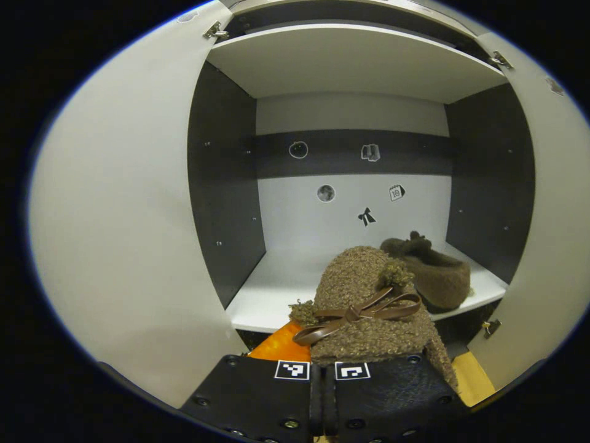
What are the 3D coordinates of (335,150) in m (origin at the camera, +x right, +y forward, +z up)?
(0.086, 0.406, 0.180)

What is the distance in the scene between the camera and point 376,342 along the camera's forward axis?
7.2 cm

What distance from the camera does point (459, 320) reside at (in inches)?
10.08

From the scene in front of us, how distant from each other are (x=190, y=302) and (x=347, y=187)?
0.39 meters

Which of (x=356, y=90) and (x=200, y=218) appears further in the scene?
(x=356, y=90)

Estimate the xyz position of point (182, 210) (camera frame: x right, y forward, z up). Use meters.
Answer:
(-0.116, 0.178, 0.013)

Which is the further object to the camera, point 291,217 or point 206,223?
point 291,217

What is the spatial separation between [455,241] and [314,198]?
14.39 inches

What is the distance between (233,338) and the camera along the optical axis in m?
0.23

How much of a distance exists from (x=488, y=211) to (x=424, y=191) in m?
0.18

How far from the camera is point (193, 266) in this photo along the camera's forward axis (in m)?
0.18

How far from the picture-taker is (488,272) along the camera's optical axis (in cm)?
22.5

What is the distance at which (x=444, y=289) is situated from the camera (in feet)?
0.58

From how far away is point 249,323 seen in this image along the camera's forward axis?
0.24 m

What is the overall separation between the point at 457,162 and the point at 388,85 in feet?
0.83

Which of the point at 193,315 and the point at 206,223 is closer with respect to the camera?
the point at 193,315

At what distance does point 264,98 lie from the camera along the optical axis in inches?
15.08

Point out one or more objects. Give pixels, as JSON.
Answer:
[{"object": "fuzzy brown shoe", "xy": [366, 307]}]
